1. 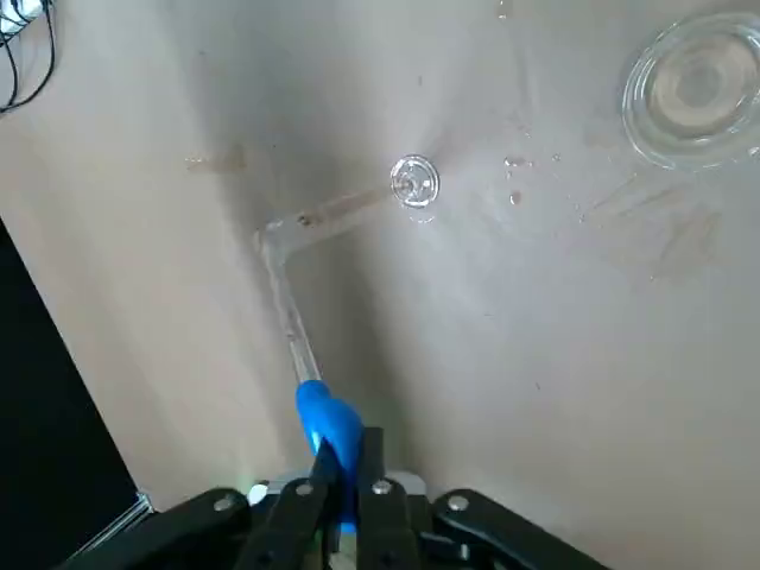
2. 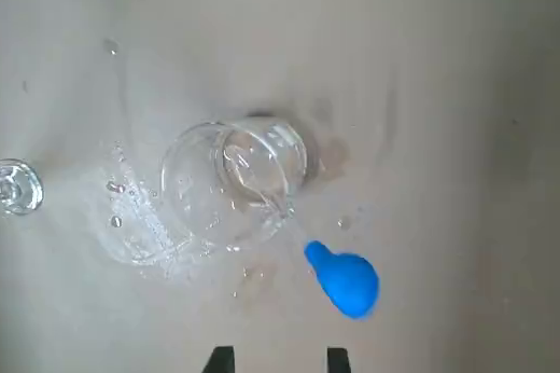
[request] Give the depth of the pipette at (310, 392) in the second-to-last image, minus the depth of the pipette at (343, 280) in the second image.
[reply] -0.061 m
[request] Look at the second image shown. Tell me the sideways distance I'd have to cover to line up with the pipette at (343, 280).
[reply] 0.027 m to the right
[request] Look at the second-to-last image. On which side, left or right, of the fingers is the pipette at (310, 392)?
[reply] left
